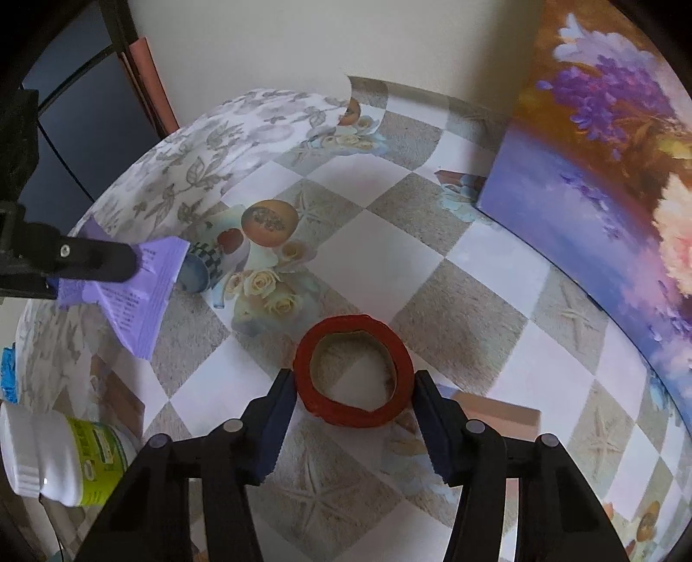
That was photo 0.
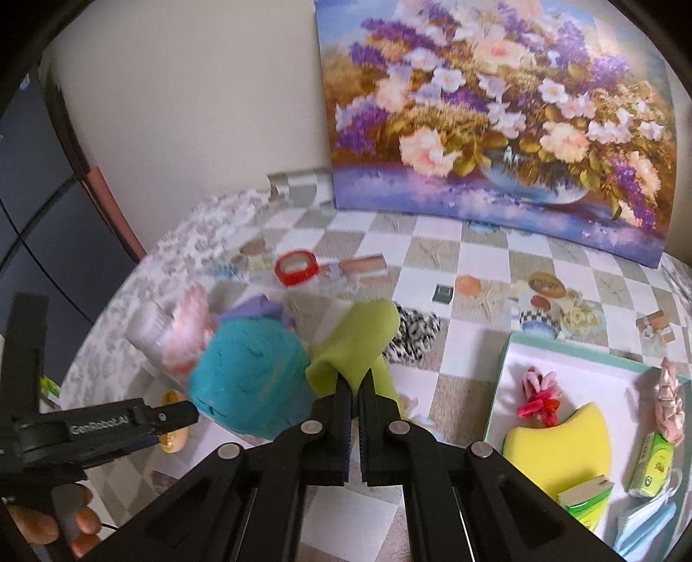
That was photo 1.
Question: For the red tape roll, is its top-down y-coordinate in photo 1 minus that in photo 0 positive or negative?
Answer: Negative

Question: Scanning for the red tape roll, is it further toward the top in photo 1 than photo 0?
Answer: Yes

